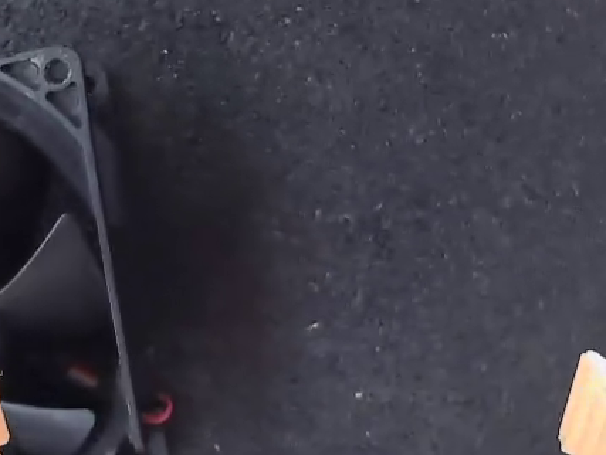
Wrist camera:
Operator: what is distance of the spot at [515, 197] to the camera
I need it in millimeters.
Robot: 175 mm
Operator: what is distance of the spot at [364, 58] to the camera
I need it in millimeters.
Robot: 169 mm
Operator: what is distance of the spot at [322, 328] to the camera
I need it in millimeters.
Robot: 174 mm
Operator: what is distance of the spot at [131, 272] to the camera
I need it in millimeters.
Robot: 169 mm
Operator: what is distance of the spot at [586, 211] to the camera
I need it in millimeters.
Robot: 178 mm
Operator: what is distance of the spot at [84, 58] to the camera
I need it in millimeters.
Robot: 163 mm
